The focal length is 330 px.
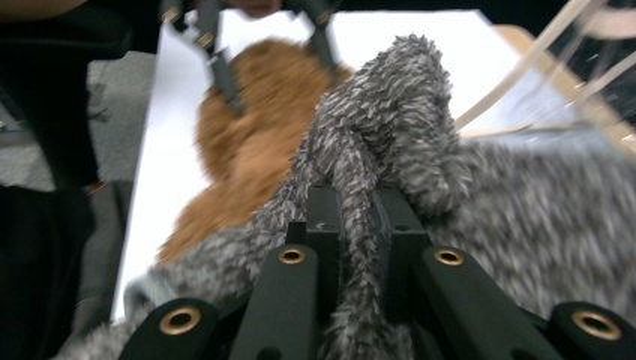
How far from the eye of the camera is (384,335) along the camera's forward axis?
0.246 feet

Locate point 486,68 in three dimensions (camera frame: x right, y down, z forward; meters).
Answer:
(0.234, -0.155, 0.450)

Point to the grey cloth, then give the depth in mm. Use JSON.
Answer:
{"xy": [390, 128], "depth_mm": 91}

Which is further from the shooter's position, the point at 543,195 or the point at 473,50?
the point at 473,50

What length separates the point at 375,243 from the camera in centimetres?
8.1

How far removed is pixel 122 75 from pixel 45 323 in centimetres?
141.3

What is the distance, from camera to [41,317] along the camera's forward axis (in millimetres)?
259

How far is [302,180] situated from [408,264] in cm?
4.1

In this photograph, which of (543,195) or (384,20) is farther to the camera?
(384,20)

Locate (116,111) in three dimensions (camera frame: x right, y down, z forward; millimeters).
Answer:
(-782, -265, 1256)

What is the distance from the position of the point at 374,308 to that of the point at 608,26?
36.9 cm

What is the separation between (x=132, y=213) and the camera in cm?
25.8

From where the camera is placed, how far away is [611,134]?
36.7 cm

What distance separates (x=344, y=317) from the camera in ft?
0.24

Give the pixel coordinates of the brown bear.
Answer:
(248, 135)

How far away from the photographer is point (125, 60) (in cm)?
145.8

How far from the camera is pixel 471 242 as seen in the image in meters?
0.09

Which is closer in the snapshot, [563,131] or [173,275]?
[173,275]

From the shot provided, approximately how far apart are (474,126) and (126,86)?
1427 millimetres
